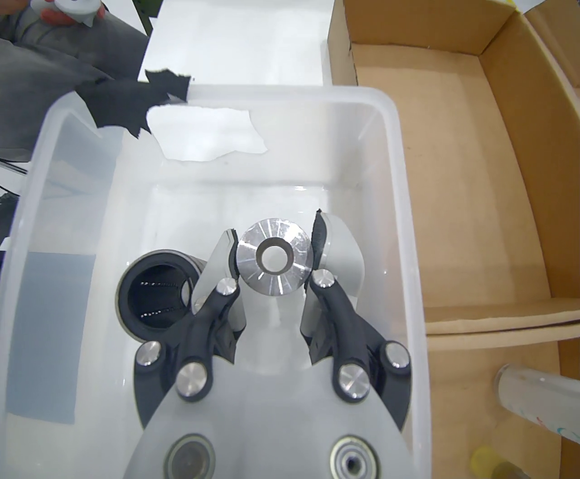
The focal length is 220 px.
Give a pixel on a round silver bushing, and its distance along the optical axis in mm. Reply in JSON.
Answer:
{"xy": [275, 265], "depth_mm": 114}

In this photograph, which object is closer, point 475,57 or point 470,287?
point 470,287

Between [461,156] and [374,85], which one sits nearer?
[461,156]

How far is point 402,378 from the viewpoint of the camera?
63 millimetres

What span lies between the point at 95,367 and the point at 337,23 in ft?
1.259

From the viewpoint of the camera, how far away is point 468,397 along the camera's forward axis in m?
0.164

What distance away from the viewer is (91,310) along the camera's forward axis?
0.177 meters

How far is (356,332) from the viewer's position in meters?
0.070

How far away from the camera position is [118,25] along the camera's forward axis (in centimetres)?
35.9

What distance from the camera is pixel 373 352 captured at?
0.238ft

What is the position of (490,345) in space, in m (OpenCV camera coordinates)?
(0.120, 0.066, 0.114)

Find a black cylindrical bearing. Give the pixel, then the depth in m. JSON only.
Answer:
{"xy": [152, 295], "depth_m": 0.134}

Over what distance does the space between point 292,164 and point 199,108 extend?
0.258ft

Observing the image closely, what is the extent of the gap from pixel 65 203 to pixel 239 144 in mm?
113

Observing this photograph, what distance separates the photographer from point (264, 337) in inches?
6.97

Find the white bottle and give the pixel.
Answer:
(539,402)

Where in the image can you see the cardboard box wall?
(494, 314)

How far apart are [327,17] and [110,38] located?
0.379m

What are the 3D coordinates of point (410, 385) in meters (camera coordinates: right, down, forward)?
(0.038, 0.046, 0.062)

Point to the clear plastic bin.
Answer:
[401, 191]

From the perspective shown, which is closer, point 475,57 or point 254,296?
point 254,296

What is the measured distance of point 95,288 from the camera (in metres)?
0.181
